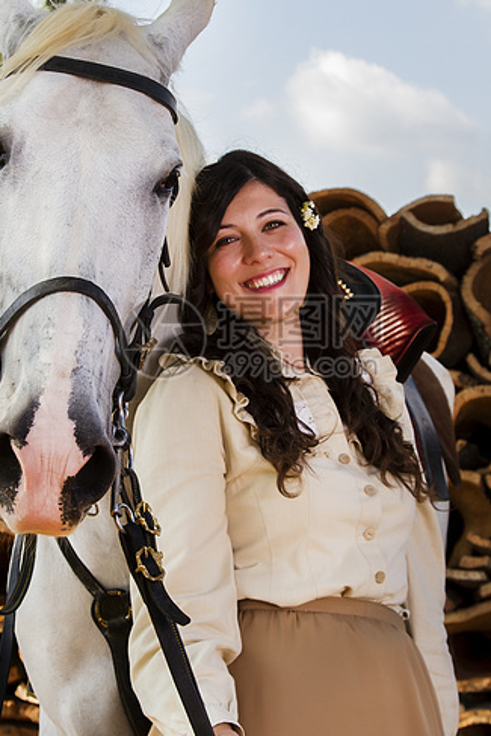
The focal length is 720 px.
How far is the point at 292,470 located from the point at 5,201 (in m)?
0.60

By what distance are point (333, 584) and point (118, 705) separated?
500 millimetres

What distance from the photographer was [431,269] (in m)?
2.44

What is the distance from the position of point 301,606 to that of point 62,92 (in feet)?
2.88

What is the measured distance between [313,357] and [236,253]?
0.28 metres

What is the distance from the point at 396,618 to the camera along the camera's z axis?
1.26 metres

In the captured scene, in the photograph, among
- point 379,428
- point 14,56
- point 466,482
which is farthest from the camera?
point 466,482

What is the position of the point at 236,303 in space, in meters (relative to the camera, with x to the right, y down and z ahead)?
(-0.02, -0.13, 1.38)

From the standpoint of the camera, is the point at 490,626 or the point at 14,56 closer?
the point at 14,56

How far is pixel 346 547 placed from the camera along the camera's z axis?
46.7 inches

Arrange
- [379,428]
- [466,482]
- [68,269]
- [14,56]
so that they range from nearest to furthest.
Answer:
1. [68,269]
2. [14,56]
3. [379,428]
4. [466,482]

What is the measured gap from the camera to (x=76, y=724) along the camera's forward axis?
1.38 metres

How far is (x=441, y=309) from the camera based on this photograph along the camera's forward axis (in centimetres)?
253

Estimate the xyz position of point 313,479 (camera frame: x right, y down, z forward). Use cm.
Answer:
(11, 19, 121)

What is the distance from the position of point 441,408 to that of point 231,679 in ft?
3.92

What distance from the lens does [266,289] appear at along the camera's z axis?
1.36 meters

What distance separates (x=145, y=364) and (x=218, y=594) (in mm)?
462

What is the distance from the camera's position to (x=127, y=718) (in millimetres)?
1347

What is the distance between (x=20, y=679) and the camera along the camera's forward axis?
105 inches

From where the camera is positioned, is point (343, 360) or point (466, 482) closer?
point (343, 360)

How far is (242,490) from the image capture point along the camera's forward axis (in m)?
1.21

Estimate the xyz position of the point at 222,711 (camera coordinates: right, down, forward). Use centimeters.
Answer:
(-3, 46, 98)

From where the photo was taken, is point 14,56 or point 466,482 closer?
point 14,56
